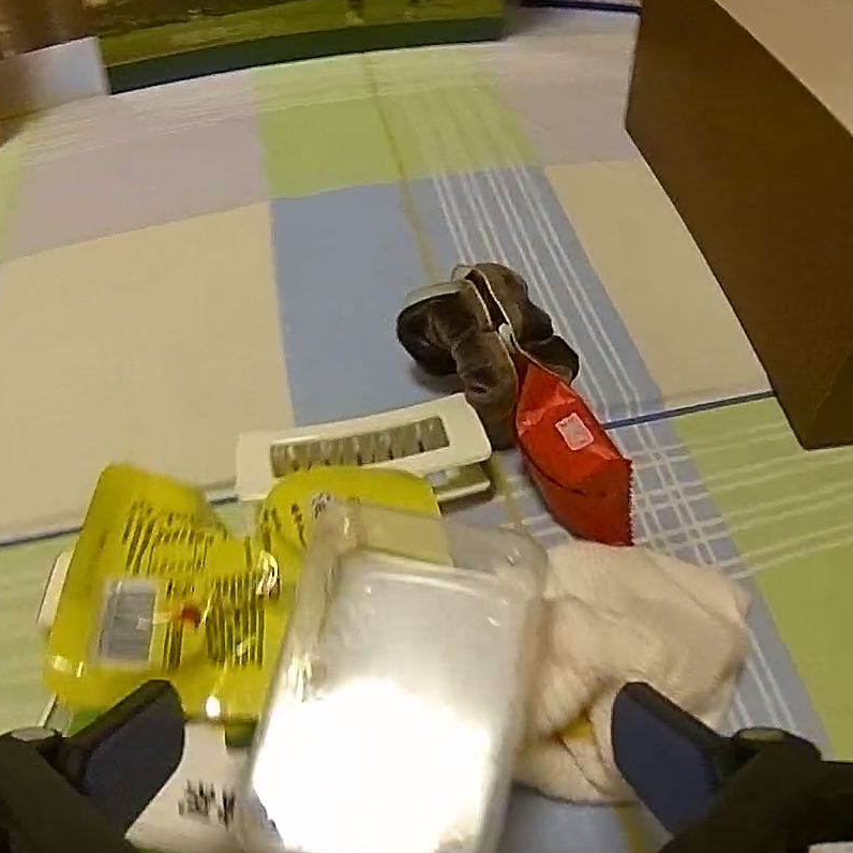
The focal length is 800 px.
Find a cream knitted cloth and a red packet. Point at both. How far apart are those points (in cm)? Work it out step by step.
Cream knitted cloth: at (627, 615), depth ≈ 21.3 cm
Red packet: at (580, 470), depth ≈ 25.1 cm
Offset in the image plane ≈ 4.2 cm
Depth offset = 25.1 - 21.3 = 3.8 cm
Straight-line distance = sqrt(offset in the image plane^2 + depth offset^2) = sqrt(4.2^2 + 3.8^2) = 5.7 cm
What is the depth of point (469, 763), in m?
0.183
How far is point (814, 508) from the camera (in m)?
0.283
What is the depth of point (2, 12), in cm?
45.0
